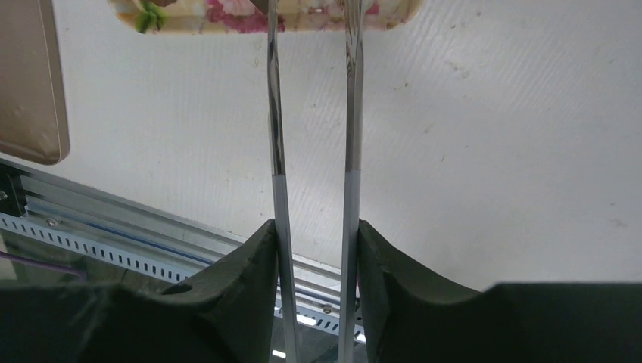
Operator: Forward gap along the gripper's pointing direction between gripper tips and the tray at (157, 17)? Give it in cm.
Robot: 15.8 cm
Operator: Side offset from my fingertips to the tray at (157, 17)? Give it in cm.
Robot: 11.6 cm to the left
